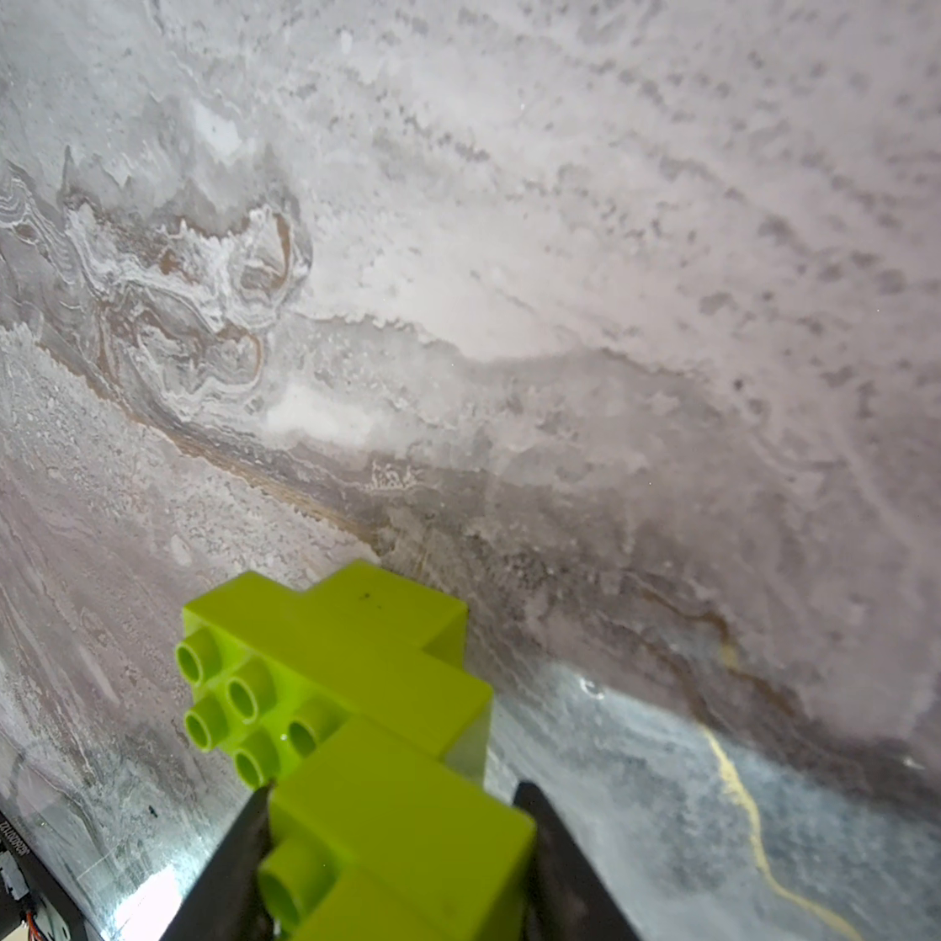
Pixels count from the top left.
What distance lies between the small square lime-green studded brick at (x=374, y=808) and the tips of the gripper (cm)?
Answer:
About 2.1 cm.
